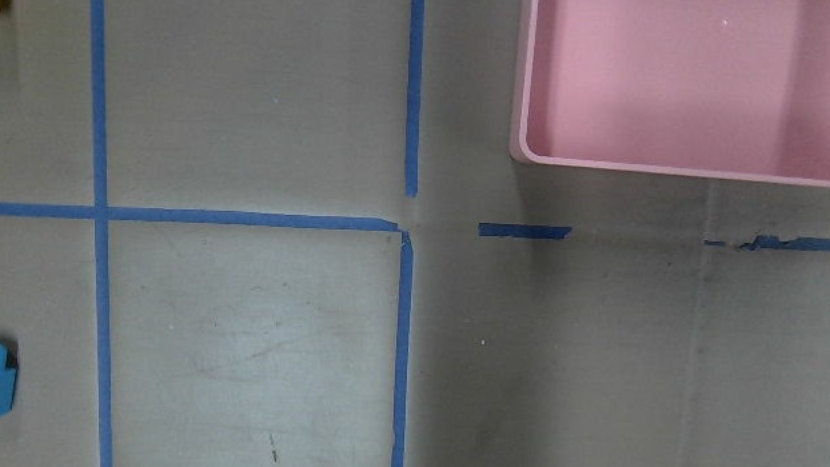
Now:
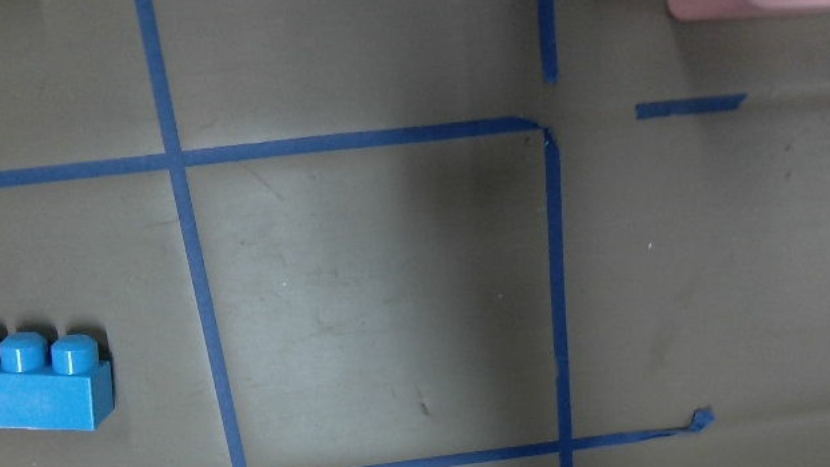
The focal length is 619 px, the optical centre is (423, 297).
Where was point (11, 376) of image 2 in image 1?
out of view
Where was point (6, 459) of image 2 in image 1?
out of view
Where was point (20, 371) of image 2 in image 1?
out of view
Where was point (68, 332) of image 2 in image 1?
out of view
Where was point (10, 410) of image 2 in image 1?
out of view
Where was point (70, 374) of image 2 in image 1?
out of view
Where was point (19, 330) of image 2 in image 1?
out of view
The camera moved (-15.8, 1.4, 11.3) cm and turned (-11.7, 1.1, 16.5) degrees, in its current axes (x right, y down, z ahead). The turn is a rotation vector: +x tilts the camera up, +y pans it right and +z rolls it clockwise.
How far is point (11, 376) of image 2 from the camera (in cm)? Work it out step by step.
In image 1: out of view, so can't triangulate
Estimated depth ≈ 36.0 cm
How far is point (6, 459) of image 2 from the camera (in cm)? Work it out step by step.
In image 1: out of view, so can't triangulate
Estimated depth ≈ 40.1 cm
